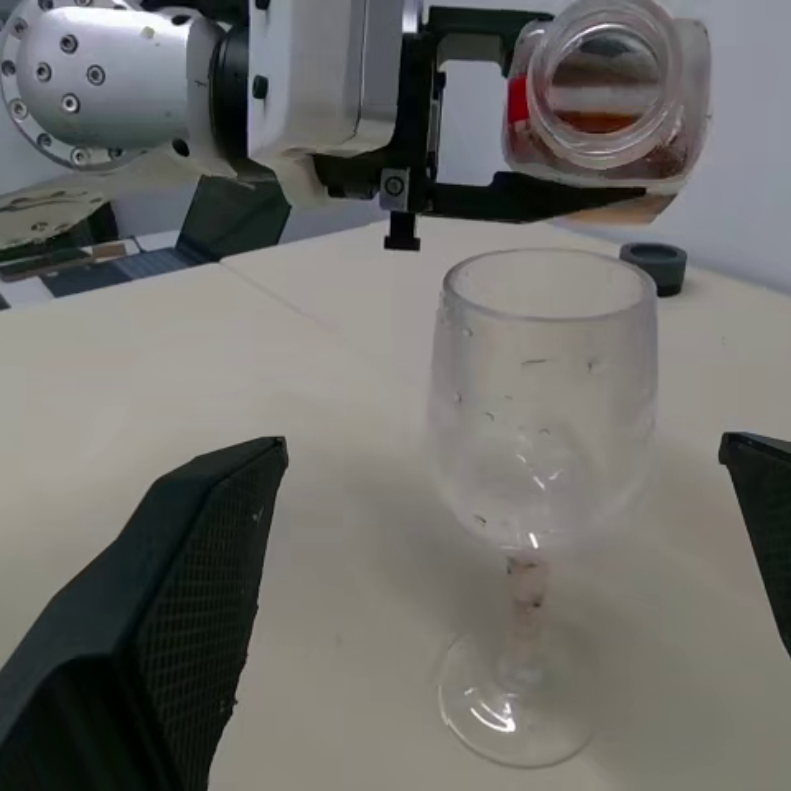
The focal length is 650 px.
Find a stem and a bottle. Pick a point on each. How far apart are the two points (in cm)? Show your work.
Stem: pixel (526, 572), depth ≈ 22.3 cm
Bottle: pixel (610, 78), depth ≈ 17.6 cm
Difference in the image plane ≈ 14.9 cm
Depth difference = 22.3 - 17.6 = 4.7 cm
Straight-line distance = √(difference in the image plane² + depth difference²) = √(14.9² + 4.7²) = 15.6 cm
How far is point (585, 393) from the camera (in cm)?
17.5
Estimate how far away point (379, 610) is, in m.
0.297
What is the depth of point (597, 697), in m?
0.258
